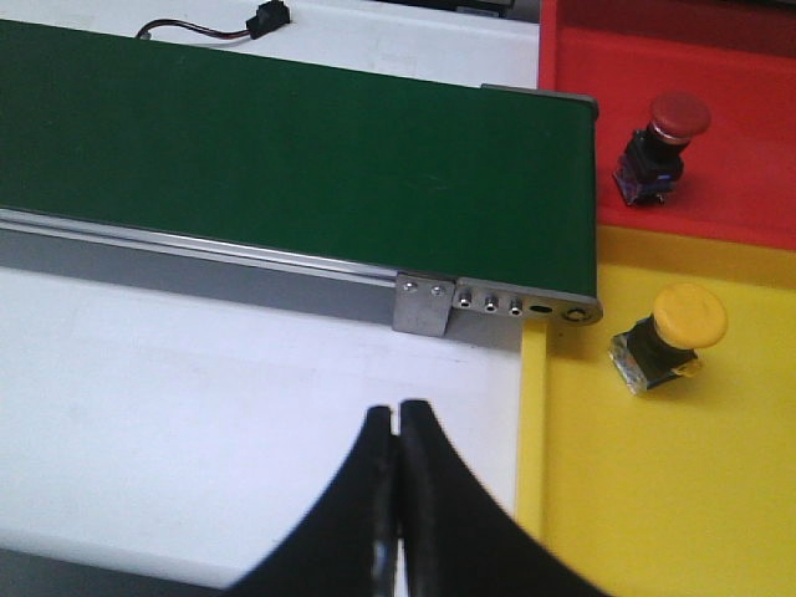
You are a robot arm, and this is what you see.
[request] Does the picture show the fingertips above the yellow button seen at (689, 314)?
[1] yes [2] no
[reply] 2
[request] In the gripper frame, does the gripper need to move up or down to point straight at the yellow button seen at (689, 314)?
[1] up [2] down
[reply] 2
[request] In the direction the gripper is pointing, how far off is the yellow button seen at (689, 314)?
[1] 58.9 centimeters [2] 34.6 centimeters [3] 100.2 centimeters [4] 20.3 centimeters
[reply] 4
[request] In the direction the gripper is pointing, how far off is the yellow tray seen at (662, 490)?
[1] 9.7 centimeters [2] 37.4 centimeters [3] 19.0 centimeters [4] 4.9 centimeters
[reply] 3
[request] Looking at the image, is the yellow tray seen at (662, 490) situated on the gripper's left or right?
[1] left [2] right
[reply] 2
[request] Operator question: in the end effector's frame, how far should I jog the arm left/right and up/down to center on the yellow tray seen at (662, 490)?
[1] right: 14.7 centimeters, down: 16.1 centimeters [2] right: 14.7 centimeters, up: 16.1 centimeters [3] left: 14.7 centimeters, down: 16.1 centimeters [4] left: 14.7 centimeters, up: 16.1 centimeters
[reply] 1
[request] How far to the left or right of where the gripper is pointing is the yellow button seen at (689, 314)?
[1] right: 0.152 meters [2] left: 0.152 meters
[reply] 1
